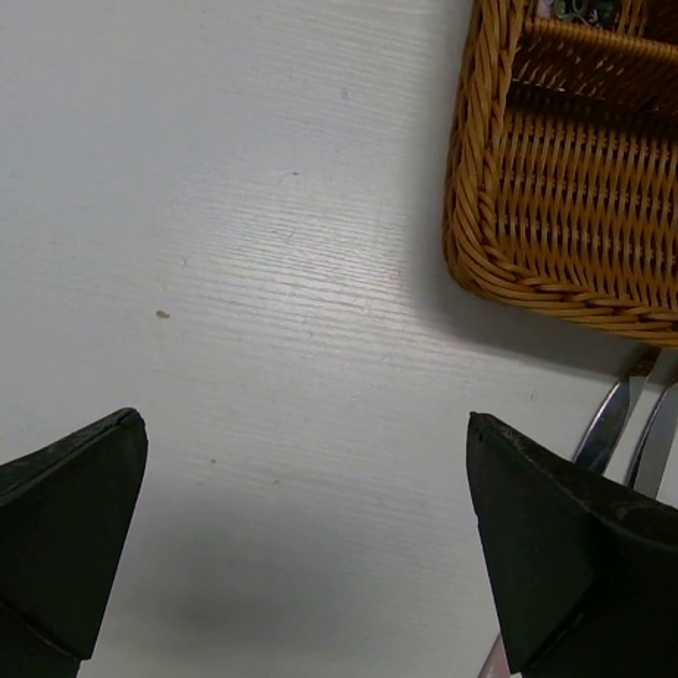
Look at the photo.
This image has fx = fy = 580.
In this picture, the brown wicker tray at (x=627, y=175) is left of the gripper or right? right
